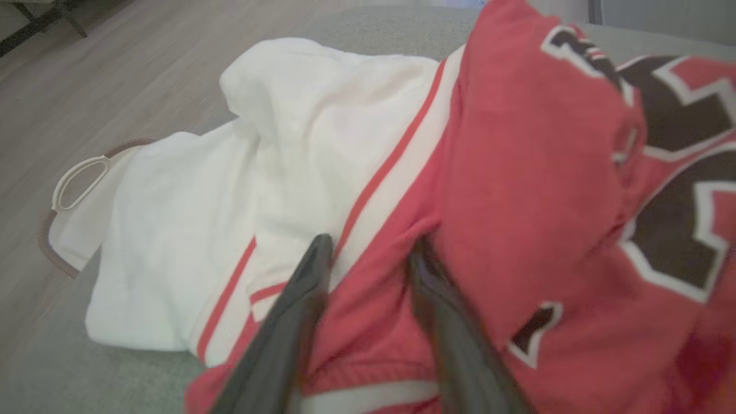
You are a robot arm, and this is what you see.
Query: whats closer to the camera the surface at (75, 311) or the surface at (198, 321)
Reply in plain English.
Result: Weighing the surface at (75, 311) against the surface at (198, 321) for camera distance, the nearer is the surface at (198, 321).
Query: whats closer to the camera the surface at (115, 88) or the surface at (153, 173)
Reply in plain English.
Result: Weighing the surface at (115, 88) against the surface at (153, 173) for camera distance, the nearer is the surface at (153, 173).
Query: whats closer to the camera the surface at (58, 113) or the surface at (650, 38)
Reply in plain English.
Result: Weighing the surface at (58, 113) against the surface at (650, 38) for camera distance, the nearer is the surface at (650, 38).
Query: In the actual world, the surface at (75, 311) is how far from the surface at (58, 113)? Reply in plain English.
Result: A straight line from the surface at (75, 311) to the surface at (58, 113) would be 113.6 cm long.
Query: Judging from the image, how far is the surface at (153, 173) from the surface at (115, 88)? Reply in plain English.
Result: The straight-line distance between the surface at (153, 173) and the surface at (115, 88) is 106.1 cm.
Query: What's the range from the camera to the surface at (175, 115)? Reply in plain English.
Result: Seen from the camera, the surface at (175, 115) lies at a depth of 76.7 cm.
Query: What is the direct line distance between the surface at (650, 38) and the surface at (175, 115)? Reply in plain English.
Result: The segment joining the surface at (650, 38) and the surface at (175, 115) has a length of 95.1 cm.
